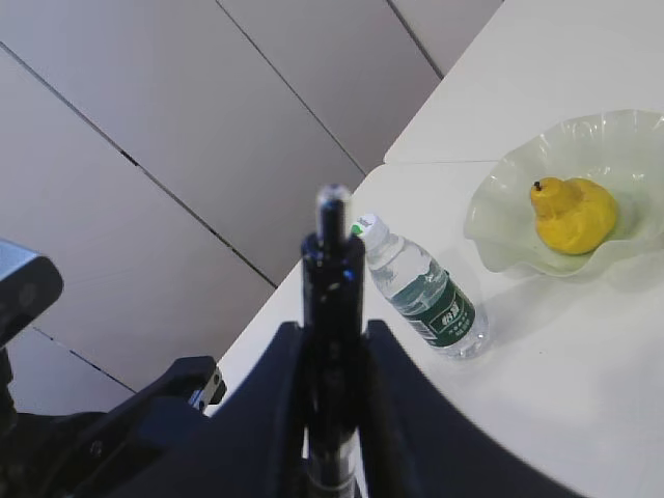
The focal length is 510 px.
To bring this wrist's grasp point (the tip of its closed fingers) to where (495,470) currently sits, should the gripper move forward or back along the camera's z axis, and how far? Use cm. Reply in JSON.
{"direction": "back", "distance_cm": 5.7}

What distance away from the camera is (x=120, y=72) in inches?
39.53

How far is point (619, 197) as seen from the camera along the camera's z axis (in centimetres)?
52.2

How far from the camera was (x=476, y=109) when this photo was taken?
846 mm

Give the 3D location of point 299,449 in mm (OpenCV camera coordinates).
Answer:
(-7, 44, 101)

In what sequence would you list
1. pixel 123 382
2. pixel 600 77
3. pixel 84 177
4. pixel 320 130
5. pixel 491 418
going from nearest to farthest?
pixel 491 418 < pixel 600 77 < pixel 84 177 < pixel 123 382 < pixel 320 130

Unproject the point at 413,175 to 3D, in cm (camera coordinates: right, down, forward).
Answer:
(13.0, -8.6, 83.0)

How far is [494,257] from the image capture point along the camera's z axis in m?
0.516

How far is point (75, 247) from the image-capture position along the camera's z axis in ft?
3.359

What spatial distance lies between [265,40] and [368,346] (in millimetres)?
1131

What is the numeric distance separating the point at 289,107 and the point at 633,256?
0.869 m

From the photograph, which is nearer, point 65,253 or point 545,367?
point 545,367

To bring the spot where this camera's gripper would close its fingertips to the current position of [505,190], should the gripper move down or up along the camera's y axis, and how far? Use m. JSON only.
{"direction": "up", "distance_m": 0.070}

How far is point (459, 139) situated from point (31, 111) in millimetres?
772

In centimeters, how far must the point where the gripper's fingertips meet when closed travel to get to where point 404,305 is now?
36.3

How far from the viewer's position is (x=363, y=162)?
131.0 cm

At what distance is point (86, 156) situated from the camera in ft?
3.287

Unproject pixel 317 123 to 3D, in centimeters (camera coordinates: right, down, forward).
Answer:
(-3.8, -25.3, 122.7)

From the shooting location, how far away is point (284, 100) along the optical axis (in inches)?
46.32

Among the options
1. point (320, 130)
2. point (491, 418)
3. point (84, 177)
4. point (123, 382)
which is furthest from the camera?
point (320, 130)

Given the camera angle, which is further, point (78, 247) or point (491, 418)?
point (78, 247)

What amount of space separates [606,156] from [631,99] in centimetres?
12.3

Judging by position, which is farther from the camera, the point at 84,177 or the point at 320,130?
the point at 320,130

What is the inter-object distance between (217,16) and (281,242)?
516 millimetres

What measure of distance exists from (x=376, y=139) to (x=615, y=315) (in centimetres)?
94.1

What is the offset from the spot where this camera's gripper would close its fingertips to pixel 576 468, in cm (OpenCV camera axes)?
(17.8, 15.0, 25.4)

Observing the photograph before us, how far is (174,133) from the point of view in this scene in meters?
1.071
